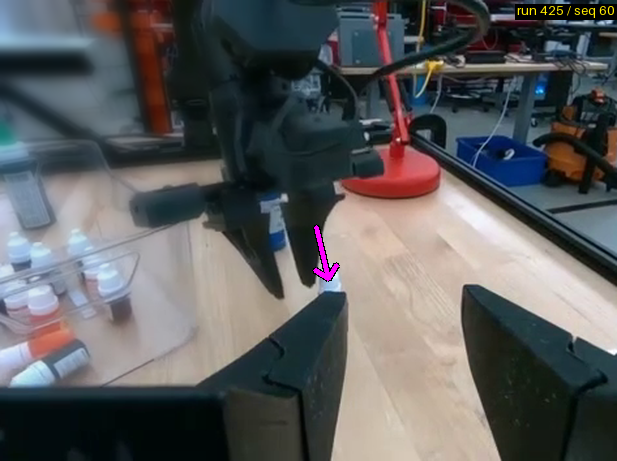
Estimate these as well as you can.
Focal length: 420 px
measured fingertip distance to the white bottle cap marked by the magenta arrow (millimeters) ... 253
